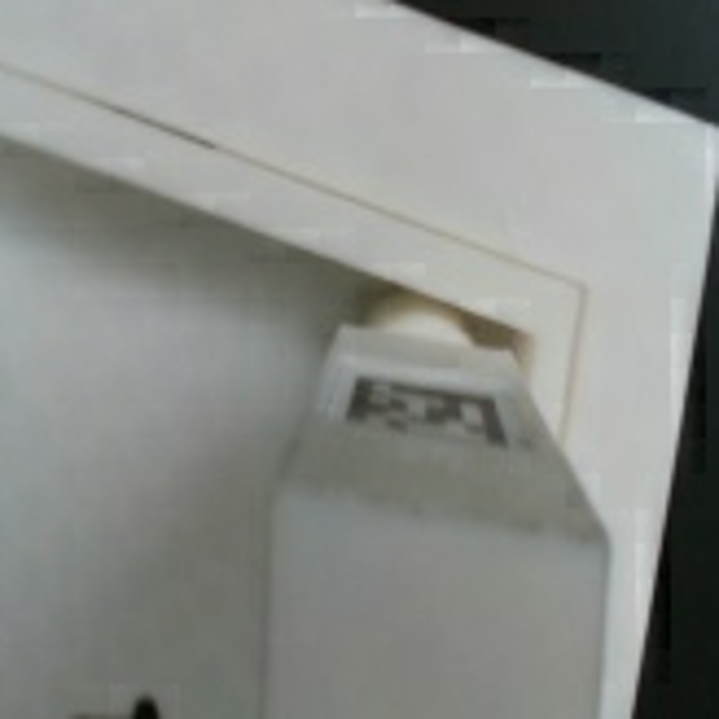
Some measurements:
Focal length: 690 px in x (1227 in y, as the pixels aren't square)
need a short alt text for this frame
White marked part near a white frame corner

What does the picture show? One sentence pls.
It shows a pale block with a printed code tag on its sloped face, up close against the corner of a white bordered panel.

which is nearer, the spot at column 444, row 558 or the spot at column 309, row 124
The spot at column 444, row 558

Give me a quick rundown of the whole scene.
A blurry close-up shows a white blocky part with a tapered end sitting near the inside corner of a larger white piece with a raised border. The tapered end has a black-and-white square-patterned marker on it. The background past the outer edges is dark.

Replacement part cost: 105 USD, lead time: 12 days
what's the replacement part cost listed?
105 USD

